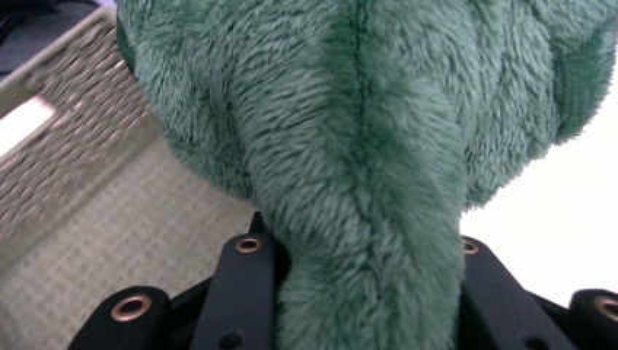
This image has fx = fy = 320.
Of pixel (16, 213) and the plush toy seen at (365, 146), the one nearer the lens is the plush toy seen at (365, 146).
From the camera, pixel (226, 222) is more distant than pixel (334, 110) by 0.229m.
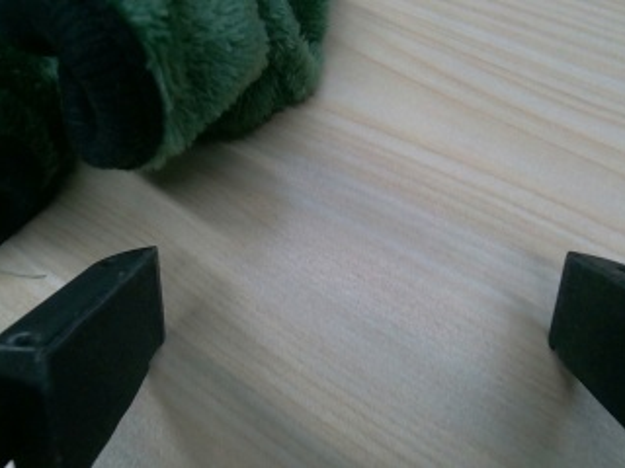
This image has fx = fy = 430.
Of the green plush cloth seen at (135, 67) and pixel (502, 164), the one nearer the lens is the green plush cloth seen at (135, 67).
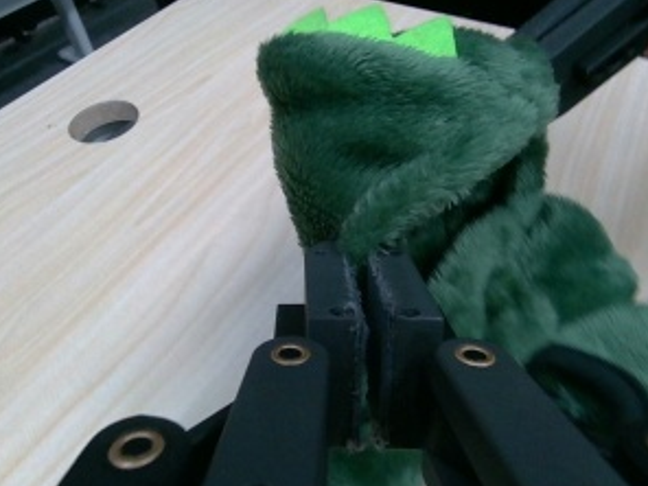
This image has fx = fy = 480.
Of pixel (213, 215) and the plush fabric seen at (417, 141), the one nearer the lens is the plush fabric seen at (417, 141).
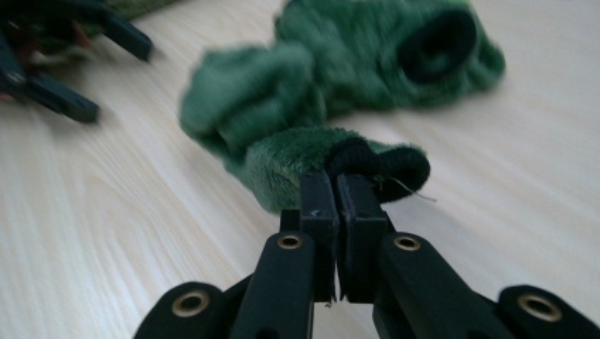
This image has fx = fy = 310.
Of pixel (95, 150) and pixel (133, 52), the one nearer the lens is pixel (95, 150).
